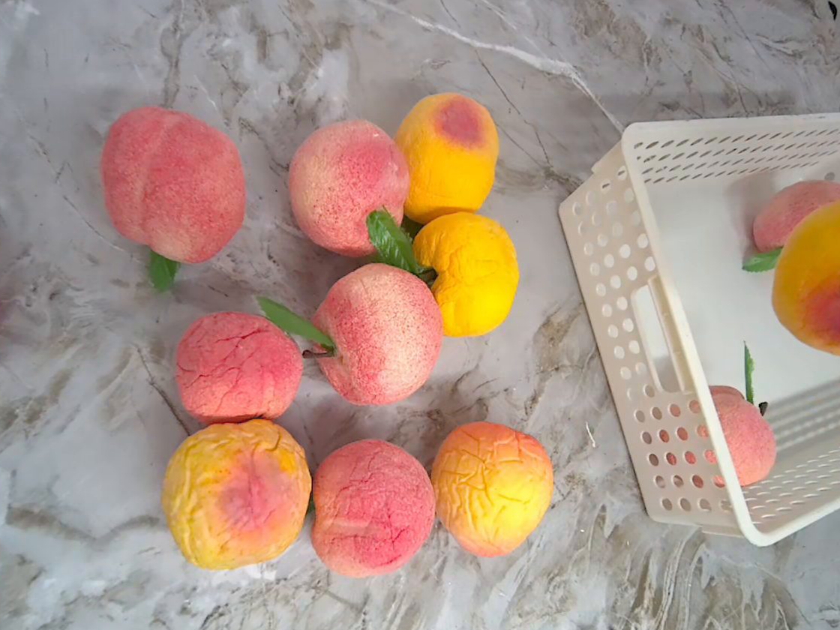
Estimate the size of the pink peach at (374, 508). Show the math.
Actual size ≈ 5.9 cm
Edges: (316, 507), (434, 510)
Apparent size = √((434 - 316)² + (510 - 507)²) = 118 px
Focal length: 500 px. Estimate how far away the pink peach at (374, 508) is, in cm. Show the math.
Distance from the camera = focal length × actual size / apparent size = 500 × 5.9 / 118 = 25.0 cm
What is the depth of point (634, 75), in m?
0.453
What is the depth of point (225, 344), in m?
0.242
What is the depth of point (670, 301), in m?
0.303
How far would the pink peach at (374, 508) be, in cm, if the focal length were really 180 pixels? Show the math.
Distance from the camera = focal length × actual size / apparent size = 180 × 5.9 / 118 = 9.0 cm
